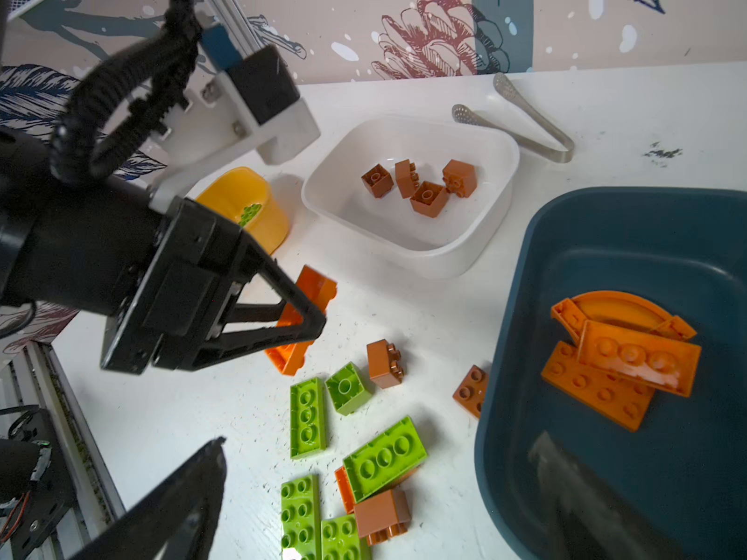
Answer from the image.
Which is closer to the manipulator's fingertips, the teal tub seen at [663, 243] or the white tub seen at [460, 257]?
The white tub.
What's the left-right separation from the fingertips to the arch seen at [623, 307] in inches?
Right by 7.4 inches.
Along the tool's pointing axis, how far past the tip is the arch seen at [623, 307] in inches?
5.7 inches.
